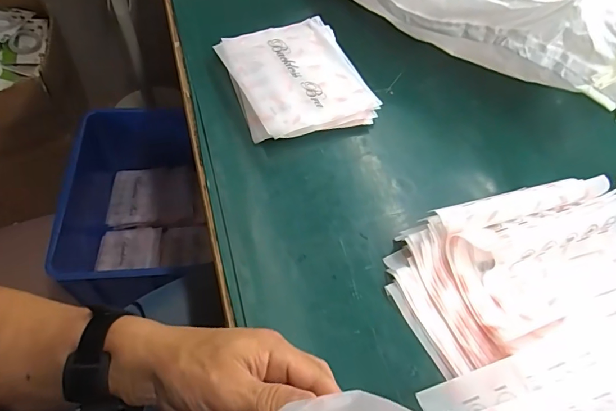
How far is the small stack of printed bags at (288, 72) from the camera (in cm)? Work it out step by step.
Edge pixels: (214, 47), (381, 104)
Physical span: about 23.4 cm
Span in pixels = sqrt((381 - 214)^2 + (104 - 47)^2) = 176 px
Focal length: about 420 px
Distance = focal length * physical span / span in pixels = 420 * 23.4 / 176 = 55.8 cm
